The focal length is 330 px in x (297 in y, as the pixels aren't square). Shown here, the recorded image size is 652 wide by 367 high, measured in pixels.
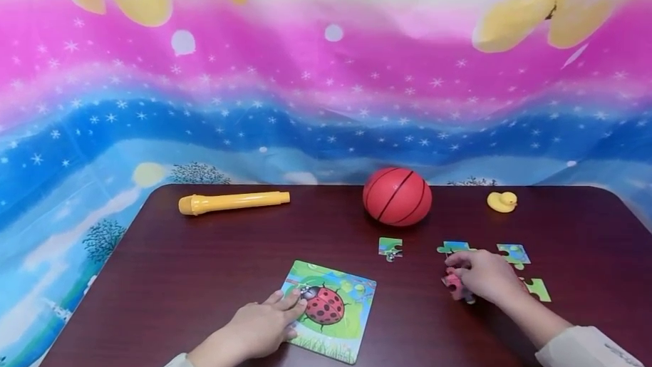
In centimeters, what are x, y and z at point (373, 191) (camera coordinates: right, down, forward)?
(8.6, 1.6, 62.7)

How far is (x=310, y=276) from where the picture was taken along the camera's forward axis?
1.909 feet

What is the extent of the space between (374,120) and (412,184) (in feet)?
0.47

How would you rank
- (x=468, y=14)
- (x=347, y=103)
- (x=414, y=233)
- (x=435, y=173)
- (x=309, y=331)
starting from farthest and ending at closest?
(x=435, y=173) → (x=414, y=233) → (x=347, y=103) → (x=309, y=331) → (x=468, y=14)

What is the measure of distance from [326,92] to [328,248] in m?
0.31

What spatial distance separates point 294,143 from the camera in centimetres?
69.3

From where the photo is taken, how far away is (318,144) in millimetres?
652

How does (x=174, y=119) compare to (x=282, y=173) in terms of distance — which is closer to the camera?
(x=174, y=119)

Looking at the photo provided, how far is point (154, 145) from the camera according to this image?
692 millimetres

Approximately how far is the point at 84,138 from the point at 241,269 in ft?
1.26

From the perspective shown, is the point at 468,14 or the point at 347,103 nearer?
the point at 468,14

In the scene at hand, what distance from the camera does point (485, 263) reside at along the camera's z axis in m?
0.51

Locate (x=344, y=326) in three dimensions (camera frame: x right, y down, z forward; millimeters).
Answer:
(27, 242, 515)

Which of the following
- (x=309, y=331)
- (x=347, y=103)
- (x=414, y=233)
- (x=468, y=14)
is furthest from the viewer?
(x=414, y=233)

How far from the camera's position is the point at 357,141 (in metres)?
0.65

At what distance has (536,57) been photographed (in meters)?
0.49

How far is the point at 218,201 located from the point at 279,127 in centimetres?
21.2

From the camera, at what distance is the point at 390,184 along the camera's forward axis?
61.9 cm

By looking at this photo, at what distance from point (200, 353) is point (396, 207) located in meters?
0.39

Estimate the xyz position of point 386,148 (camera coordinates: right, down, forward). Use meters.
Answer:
(0.117, -0.076, 0.668)

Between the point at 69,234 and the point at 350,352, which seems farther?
the point at 69,234

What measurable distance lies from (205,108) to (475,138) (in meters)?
0.50

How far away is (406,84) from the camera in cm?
54.2
